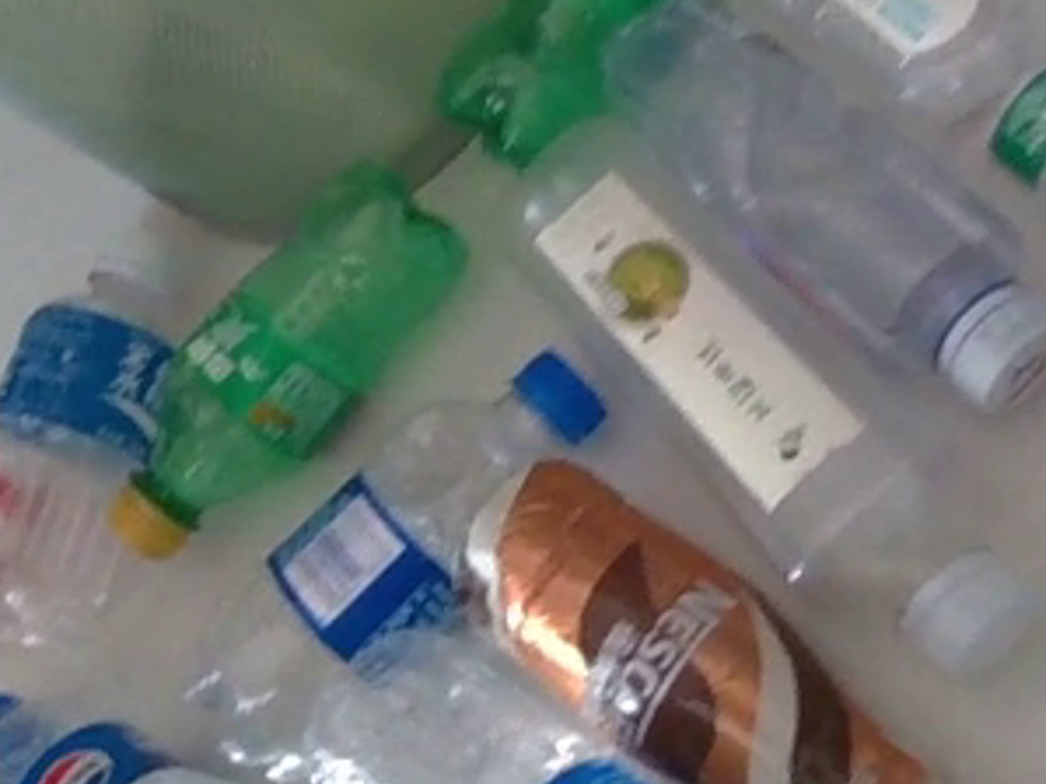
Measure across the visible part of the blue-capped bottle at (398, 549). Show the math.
Real size ≈ 15.5 cm
Endpoints: (217, 731), (576, 372)
Apparent size = √((576 - 217)² + (731 - 372)²) = 508 px
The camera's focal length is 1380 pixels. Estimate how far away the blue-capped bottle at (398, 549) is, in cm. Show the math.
Distance = focal length × real size / apparent size = 1380 × 15.5 / 508 = 42.1 cm
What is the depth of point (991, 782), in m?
0.353
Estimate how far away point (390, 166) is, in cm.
54.1
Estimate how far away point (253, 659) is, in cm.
41.8
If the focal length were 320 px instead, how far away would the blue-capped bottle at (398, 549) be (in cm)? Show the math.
Distance = focal length × real size / apparent size = 320 × 15.5 / 508 = 9.8 cm
